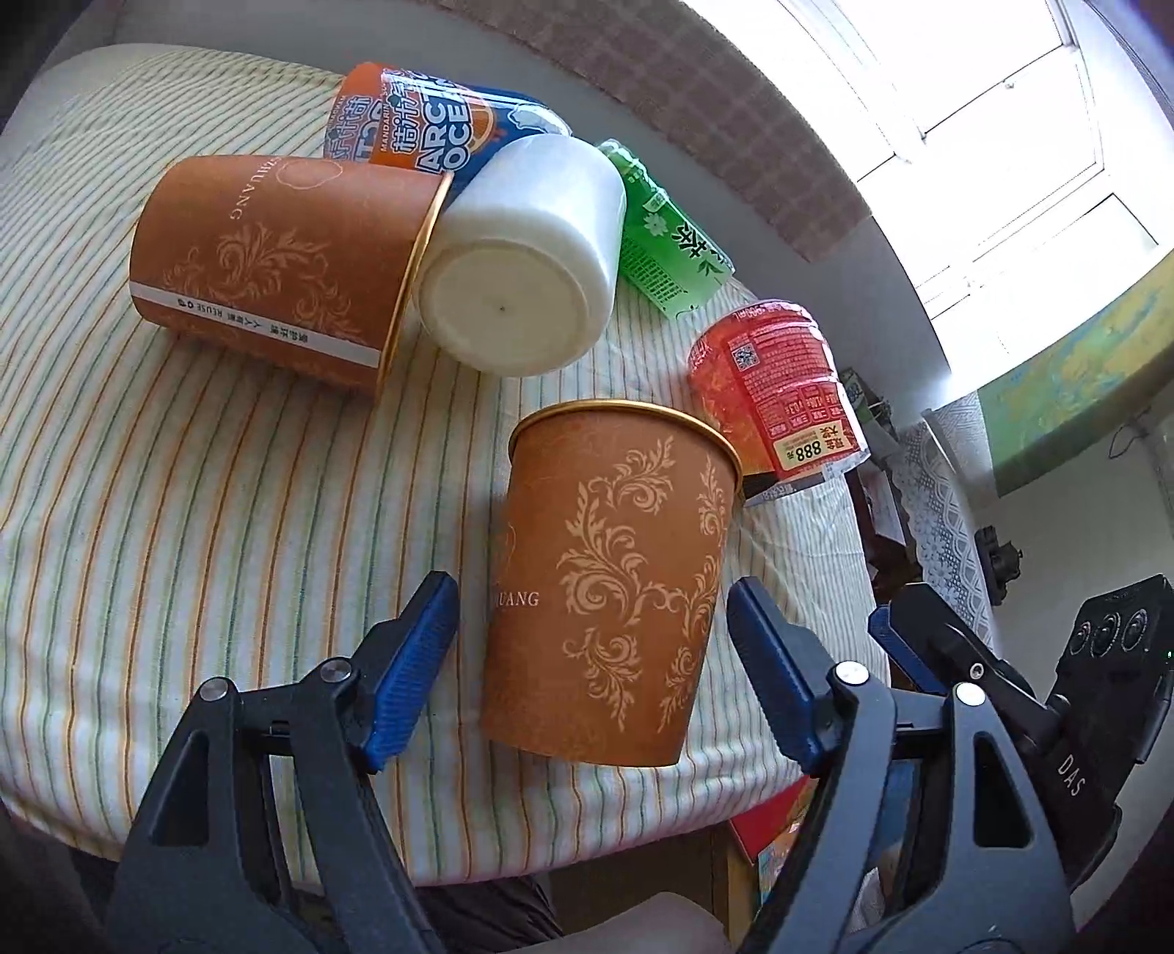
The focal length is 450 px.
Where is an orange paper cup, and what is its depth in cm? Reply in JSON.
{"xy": [616, 580], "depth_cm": 9.4}
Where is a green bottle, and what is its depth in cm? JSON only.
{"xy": [664, 235], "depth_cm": 24.0}
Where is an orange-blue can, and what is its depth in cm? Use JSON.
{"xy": [425, 122], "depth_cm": 13.6}
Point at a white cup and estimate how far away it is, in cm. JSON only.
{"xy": [521, 257], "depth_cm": 12.1}
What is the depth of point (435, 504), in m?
0.14
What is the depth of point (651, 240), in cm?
24.0
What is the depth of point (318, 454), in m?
0.12
